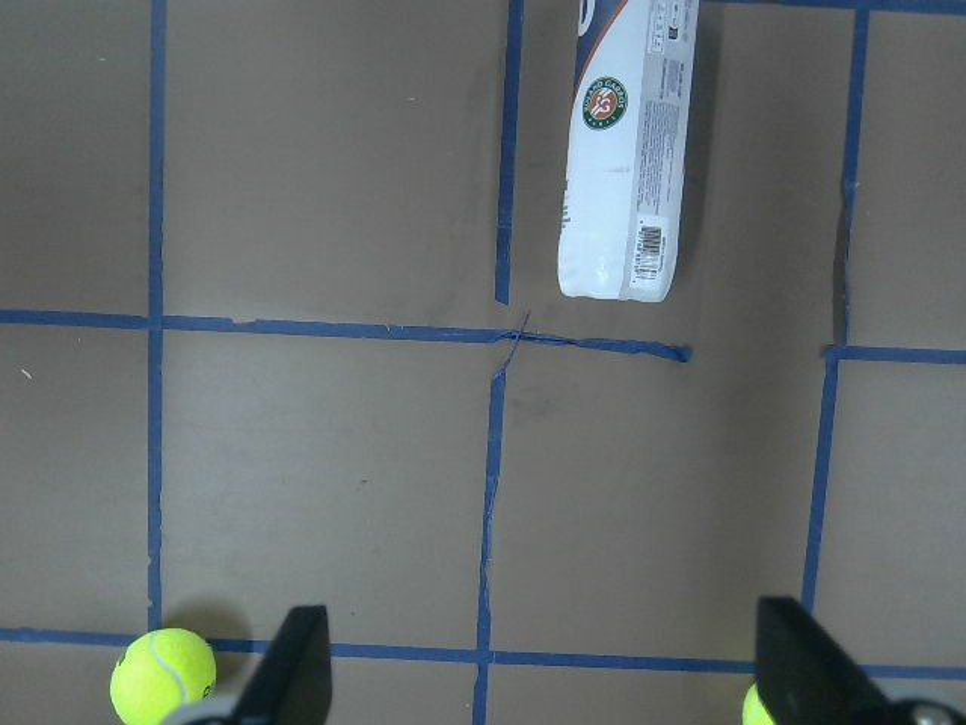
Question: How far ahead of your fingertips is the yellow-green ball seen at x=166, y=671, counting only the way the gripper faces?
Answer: ~28.6 cm

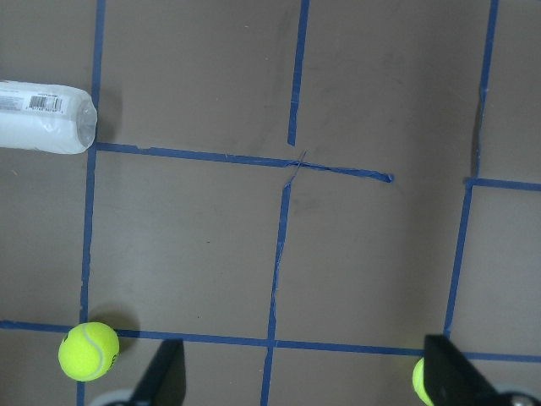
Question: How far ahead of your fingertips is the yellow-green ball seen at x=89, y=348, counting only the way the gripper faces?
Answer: ~27.7 cm

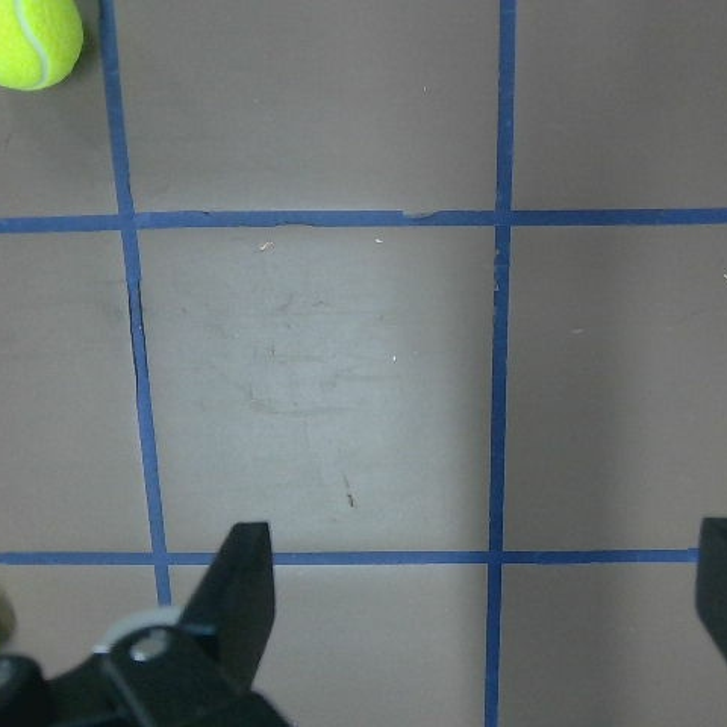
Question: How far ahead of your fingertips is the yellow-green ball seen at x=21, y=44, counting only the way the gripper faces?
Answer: ~25.0 cm

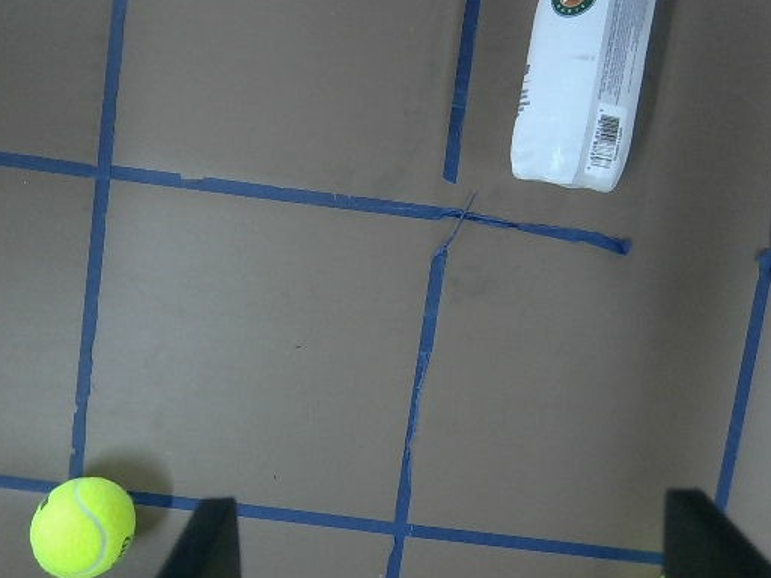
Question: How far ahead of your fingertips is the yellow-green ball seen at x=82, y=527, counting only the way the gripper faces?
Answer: ~28.5 cm

